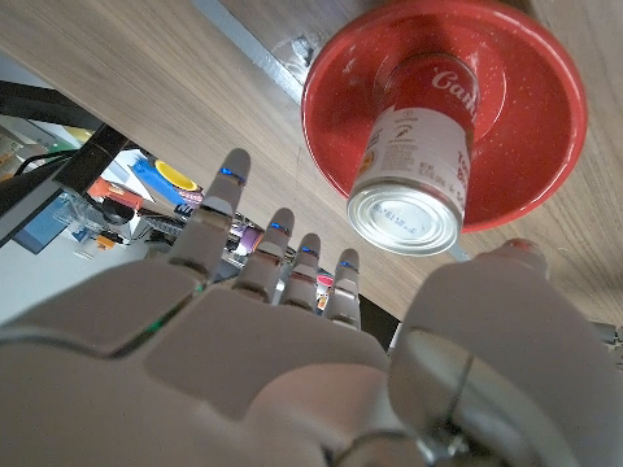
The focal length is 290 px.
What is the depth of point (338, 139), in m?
0.214
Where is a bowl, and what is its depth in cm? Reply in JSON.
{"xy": [539, 117], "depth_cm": 16.6}
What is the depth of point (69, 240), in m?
1.595
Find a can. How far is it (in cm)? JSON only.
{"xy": [421, 164], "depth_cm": 13.6}
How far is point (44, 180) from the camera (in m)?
0.451
